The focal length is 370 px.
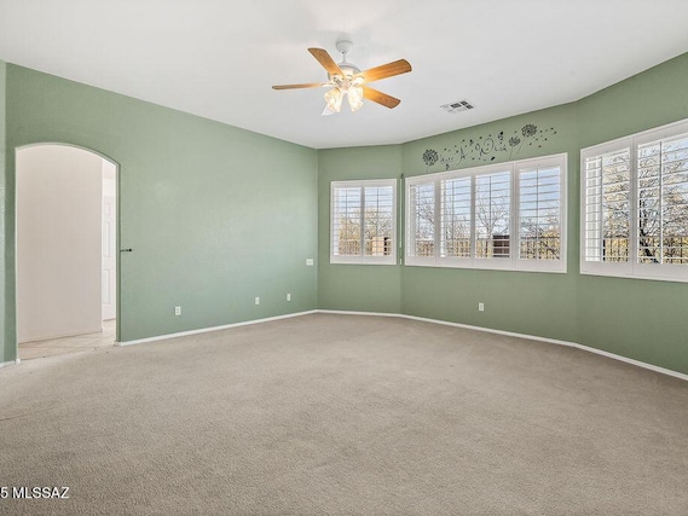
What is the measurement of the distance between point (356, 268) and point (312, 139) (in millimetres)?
2365

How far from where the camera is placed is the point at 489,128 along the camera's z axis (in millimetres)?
5467

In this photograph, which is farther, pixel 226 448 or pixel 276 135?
pixel 276 135

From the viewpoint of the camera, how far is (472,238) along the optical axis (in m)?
5.67

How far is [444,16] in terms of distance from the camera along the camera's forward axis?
2.92m

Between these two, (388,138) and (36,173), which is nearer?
(36,173)

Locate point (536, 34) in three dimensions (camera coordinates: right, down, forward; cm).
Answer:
(164, -190, 317)

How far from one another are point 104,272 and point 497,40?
21.0ft

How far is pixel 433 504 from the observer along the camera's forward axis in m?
1.75

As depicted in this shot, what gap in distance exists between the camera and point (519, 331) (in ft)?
17.0

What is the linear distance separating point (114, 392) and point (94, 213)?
3.29m

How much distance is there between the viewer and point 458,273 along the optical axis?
581 cm

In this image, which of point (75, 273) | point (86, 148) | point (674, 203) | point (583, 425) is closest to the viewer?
point (583, 425)

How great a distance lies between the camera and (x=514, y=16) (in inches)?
115

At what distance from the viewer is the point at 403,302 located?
656cm

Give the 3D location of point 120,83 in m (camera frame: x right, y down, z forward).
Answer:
(-2.52, -1.97, 4.26)

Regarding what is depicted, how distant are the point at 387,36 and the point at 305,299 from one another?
4.61 meters

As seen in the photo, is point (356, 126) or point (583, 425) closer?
point (583, 425)

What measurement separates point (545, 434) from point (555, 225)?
3248mm

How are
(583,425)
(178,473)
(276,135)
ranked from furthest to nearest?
(276,135), (583,425), (178,473)

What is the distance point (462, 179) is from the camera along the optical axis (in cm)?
580

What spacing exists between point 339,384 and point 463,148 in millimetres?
4185

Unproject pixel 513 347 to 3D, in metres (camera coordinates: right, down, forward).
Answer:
(2.09, 1.10, 4.59)
